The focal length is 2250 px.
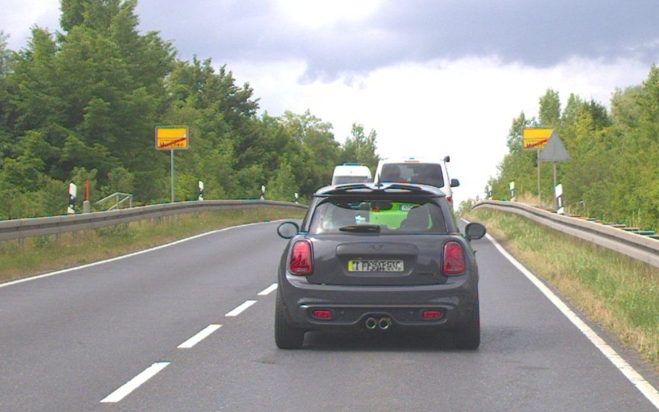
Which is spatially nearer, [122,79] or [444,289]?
[444,289]

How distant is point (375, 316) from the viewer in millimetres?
18275

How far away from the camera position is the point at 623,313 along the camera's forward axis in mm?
22689

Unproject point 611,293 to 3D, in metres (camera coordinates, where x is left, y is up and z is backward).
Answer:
(-3.20, -0.99, -25.49)

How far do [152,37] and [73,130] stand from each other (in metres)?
4.14

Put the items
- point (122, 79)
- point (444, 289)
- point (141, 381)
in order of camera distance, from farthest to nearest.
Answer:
1. point (122, 79)
2. point (444, 289)
3. point (141, 381)

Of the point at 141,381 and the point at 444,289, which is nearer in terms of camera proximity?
the point at 141,381

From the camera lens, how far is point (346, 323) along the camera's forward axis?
723 inches

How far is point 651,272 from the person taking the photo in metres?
28.1

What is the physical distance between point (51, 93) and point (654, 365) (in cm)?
5724

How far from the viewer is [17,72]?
7935 cm

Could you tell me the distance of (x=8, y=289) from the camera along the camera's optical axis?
28608mm

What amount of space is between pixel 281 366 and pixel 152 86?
5770cm

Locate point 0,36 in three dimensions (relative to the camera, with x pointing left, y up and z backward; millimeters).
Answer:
(11094, 5697, -76708)

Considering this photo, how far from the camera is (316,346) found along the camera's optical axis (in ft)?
61.2

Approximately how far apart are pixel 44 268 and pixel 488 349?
1595cm

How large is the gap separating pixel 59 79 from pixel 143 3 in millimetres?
3768

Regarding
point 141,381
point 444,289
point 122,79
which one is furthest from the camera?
point 122,79

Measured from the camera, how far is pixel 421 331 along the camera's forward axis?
715 inches

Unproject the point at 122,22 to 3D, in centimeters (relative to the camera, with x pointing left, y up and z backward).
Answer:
(688, 607, -7548)

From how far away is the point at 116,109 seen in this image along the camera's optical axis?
7271 centimetres

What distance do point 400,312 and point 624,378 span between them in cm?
235
